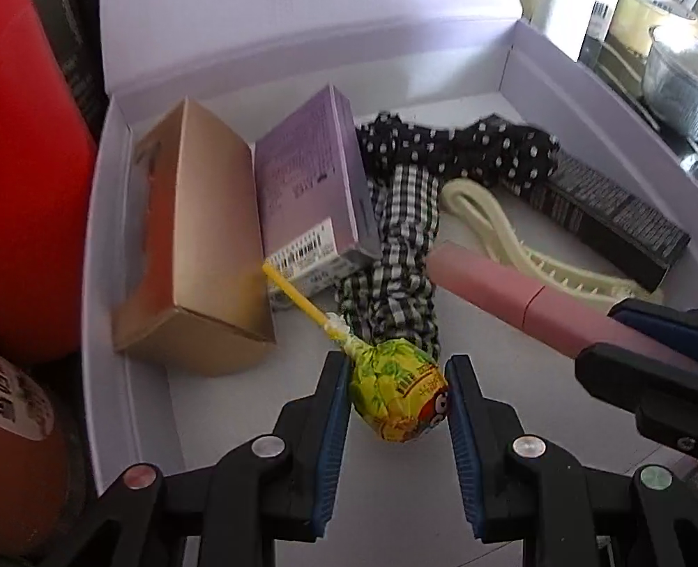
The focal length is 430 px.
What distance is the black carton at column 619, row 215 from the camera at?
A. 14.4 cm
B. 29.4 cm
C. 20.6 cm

A.

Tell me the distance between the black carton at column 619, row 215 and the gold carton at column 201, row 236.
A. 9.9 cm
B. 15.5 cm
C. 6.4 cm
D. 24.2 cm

B.

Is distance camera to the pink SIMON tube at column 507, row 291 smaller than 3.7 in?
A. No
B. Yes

A.

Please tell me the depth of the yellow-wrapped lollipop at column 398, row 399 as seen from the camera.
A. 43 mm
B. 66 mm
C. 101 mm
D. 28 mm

C.

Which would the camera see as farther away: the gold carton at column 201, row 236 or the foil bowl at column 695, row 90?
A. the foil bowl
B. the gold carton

A.

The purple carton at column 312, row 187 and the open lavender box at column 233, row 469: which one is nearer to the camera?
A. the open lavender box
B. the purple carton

A.

